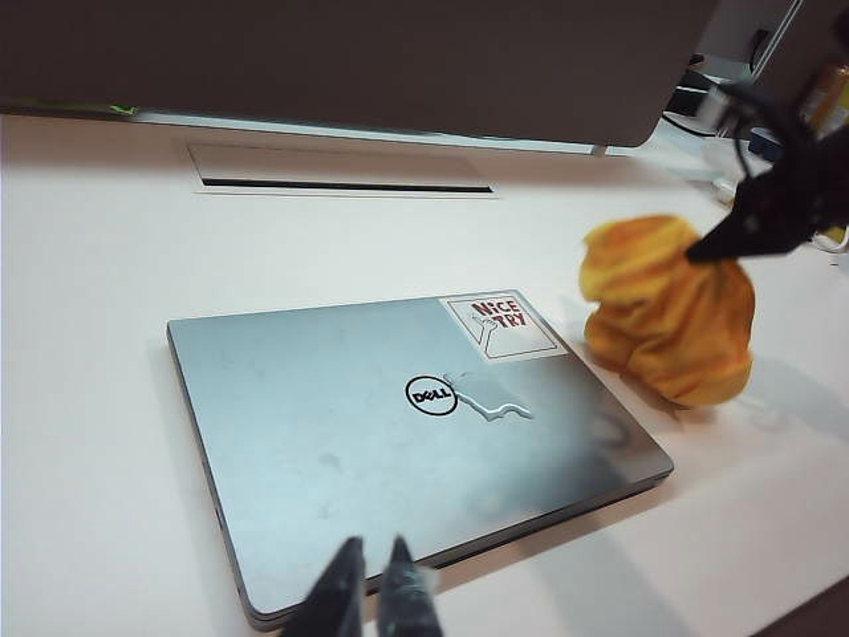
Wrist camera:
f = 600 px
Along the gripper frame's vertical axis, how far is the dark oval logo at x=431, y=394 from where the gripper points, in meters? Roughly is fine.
You'd move 0.19 meters down.
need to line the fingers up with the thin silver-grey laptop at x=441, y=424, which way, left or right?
I'd say right.
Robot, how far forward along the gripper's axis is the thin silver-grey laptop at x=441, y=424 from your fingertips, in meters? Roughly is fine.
Around 0.27 meters forward.
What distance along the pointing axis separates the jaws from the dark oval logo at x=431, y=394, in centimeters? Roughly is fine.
Around 30 centimeters to go.
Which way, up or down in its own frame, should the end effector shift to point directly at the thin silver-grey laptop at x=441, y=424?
The gripper should go down.
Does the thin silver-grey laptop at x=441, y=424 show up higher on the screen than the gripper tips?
Yes.
